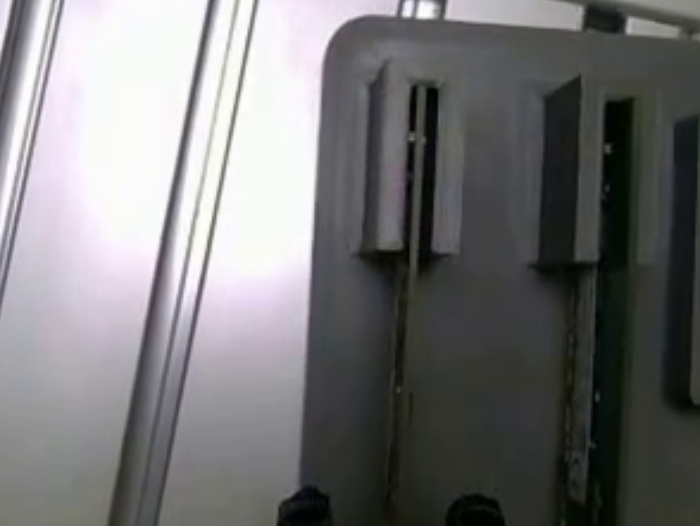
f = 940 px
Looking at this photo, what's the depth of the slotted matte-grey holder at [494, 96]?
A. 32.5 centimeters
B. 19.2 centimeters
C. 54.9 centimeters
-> B
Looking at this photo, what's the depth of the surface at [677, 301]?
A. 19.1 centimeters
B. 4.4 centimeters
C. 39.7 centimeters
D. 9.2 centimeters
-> A
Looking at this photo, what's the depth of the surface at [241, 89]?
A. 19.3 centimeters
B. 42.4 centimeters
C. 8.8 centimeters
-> A
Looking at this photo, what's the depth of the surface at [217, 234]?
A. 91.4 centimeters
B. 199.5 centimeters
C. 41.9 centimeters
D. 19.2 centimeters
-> D
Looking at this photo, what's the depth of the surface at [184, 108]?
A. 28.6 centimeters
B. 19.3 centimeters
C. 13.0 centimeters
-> B
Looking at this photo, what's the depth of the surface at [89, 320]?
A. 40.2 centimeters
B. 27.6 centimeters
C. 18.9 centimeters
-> C
